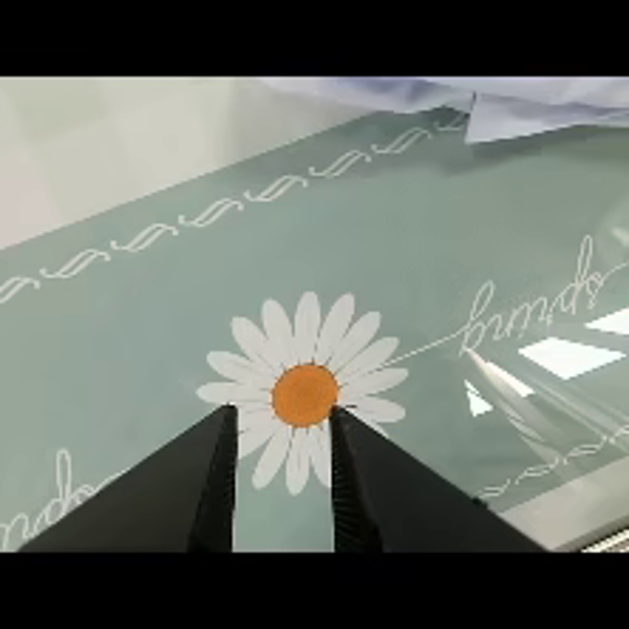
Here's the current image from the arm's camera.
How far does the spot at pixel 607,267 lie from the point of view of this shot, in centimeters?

40.3 centimeters

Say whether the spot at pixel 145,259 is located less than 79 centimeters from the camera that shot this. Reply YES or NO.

YES

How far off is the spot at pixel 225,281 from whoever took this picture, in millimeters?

339 millimeters

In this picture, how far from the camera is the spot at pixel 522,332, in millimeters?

399 millimeters

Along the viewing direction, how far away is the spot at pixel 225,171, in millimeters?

325 millimeters

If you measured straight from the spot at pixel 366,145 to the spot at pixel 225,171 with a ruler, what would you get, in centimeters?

7.2 centimeters

